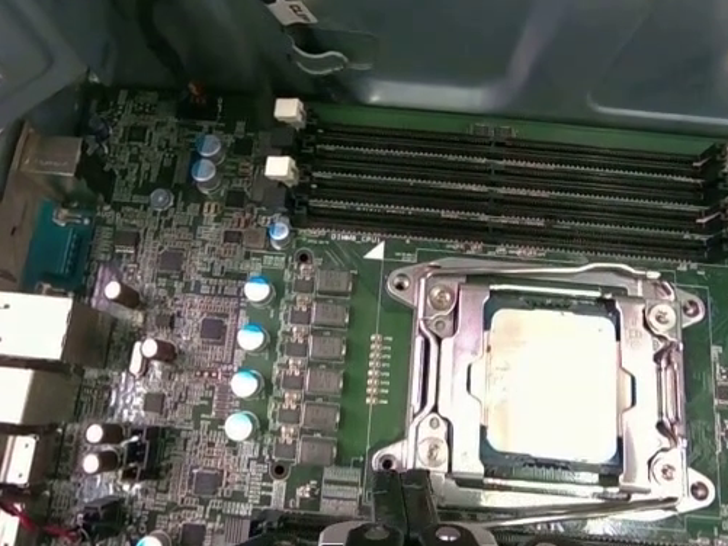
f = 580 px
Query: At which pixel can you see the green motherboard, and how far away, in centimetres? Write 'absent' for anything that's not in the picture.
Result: (192, 280), 18.7 centimeters
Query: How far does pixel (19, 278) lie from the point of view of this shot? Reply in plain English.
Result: Seen from the camera, pixel (19, 278) lies at a depth of 17.1 centimeters.
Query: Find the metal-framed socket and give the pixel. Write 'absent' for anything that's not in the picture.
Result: (430, 352)
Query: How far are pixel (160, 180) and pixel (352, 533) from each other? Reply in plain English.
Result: distance from pixel (160, 180) to pixel (352, 533) is roughly 13.8 centimeters
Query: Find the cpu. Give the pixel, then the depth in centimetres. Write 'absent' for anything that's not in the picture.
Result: (548, 389), 17.2 centimeters
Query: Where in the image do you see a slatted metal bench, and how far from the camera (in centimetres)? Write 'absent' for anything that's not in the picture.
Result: absent
